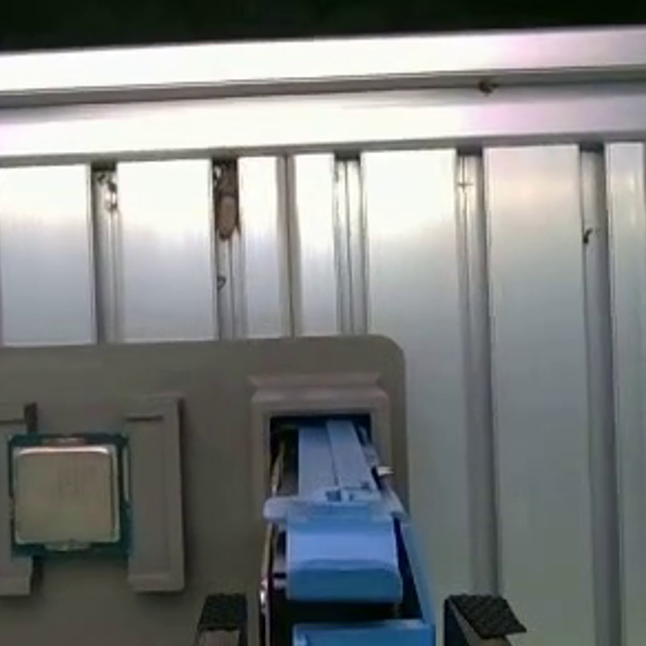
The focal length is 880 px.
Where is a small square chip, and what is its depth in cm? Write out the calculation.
Pixel: (67, 478)
Endpoints: (66, 437), (69, 552)
Size in pixels = √((69 − 66)² + (552 − 437)²) = 115 px
True size ≈ 3.5 cm
Distance from the camera = focal length × true size ÷ size in pixels = 880 × 3.5 ÷ 115 = 26.8 cm
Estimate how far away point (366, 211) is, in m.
0.286
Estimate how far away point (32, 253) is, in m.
0.287
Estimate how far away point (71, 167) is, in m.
0.287
